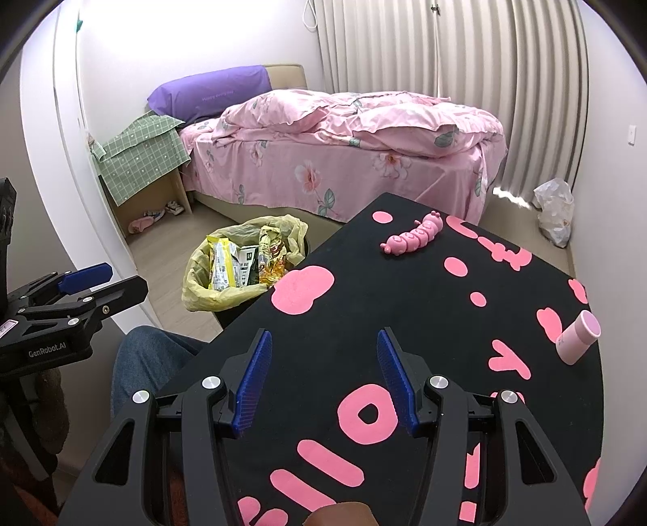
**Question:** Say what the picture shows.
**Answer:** The picture shows a bedroom seen past a black gripper with blue-tipped fingers, with a black and pink table in front of a bed with pink floral bedding.

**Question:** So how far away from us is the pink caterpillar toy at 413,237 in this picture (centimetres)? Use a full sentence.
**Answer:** From the viewpoint of this photo, the pink caterpillar toy at 413,237 is 36.7 cm away.

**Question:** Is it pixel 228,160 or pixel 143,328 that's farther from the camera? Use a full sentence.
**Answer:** Depth comparison of pixel 228,160 and pixel 143,328: the farther is pixel 228,160.

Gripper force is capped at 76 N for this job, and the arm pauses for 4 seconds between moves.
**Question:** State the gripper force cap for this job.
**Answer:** 76 N

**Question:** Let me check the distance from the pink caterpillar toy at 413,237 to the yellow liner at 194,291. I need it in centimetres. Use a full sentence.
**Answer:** Measured point to point, the pink caterpillar toy at 413,237 and the yellow liner at 194,291 are 34.4 cm apart.

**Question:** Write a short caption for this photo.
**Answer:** A gripper reaches over a black table with pink shapes in a bedroom.

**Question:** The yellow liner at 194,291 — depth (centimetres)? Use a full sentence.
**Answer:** The distance from the camera to the yellow liner at 194,291 is 34.1 cm.

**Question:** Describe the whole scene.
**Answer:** A black table decorated with pink shapes holds a pink segmented toy and a small pink bottle with a white cap, with the gripper's fingers in the foreground. Beside it is a bin with a yellow liner containing snack-style wrappers. Behind them are a bed with pink floral bedding and a purple pillow, a small stand draped with a green checkered cloth, and pale pleated curtains.

